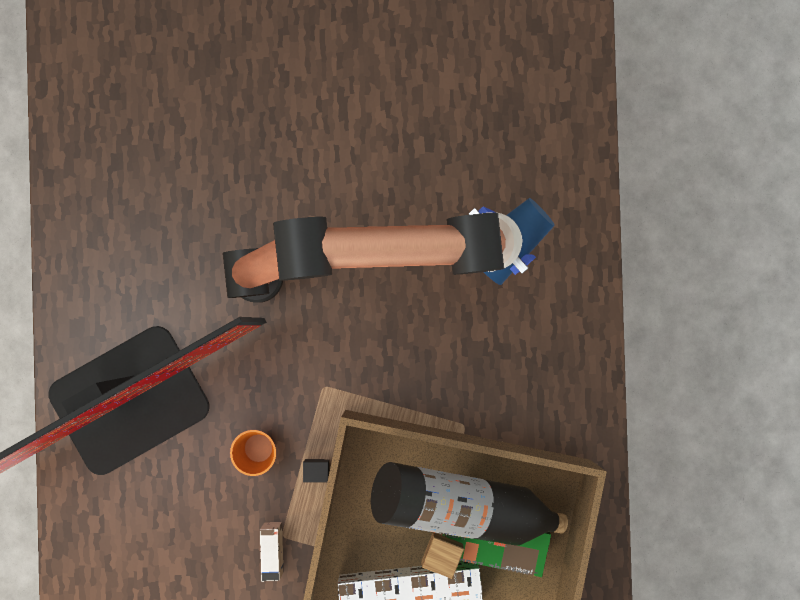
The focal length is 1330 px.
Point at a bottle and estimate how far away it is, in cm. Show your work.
Location: (460, 505)
Edges: (464, 536), (474, 478)
Apparent size = sqrt((474 - 464)**2 + (536 - 478)**2) = 59 px
Actual size ~ 8.4 cm
Depth = focal length * actual size / apparent size = 1330 * 8.4 / 59 = 189.4 cm
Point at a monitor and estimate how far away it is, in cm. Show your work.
Location: (140, 412)
Edges: (107, 351), (159, 443)
Apparent size = sqrt((159 - 107)**2 + (443 - 351)**2) = 106 px
Actual size ~ 16.9 cm
Depth = focal length * actual size / apparent size = 1330 * 16.9 / 106 = 212.0 cm
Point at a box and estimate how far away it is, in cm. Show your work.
Location: (271, 551)
Edges: (270, 522), (272, 580)
Apparent size = sqrt((272 - 270)**2 + (580 - 522)**2) = 58 px
Actual size ~ 8.8 cm
Depth = focal length * actual size / apparent size = 1330 * 8.8 / 58 = 201.8 cm
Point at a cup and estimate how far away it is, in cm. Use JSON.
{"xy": [253, 452], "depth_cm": 212.9}
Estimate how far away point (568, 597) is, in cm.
200.9
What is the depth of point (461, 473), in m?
2.129
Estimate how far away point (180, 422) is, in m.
2.124
